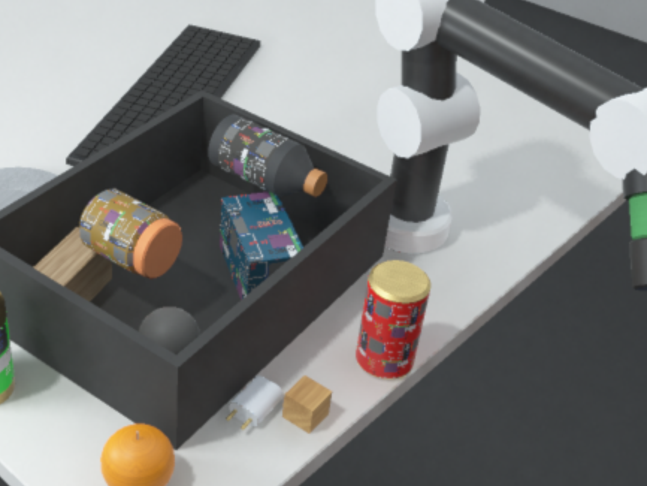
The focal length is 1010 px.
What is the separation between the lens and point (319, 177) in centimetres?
118.0

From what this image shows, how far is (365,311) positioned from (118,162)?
364 millimetres

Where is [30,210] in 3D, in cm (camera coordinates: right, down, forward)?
(-32.7, -3.7, 111.1)

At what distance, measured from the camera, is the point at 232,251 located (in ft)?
3.92

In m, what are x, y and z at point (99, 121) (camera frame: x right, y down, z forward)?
(-0.321, -0.173, 1.428)

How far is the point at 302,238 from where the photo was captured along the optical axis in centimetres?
128.7

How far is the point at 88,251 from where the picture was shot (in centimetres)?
113.1

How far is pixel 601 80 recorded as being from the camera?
1055 millimetres

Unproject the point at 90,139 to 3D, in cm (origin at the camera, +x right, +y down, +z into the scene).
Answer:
(-32.4, -14.3, 138.6)

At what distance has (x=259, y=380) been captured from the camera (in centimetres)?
106.5

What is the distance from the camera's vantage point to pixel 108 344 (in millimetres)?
985

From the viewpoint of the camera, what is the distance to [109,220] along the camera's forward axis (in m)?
1.08

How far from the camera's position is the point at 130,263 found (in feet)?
3.53

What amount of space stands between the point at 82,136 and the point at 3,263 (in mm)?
429
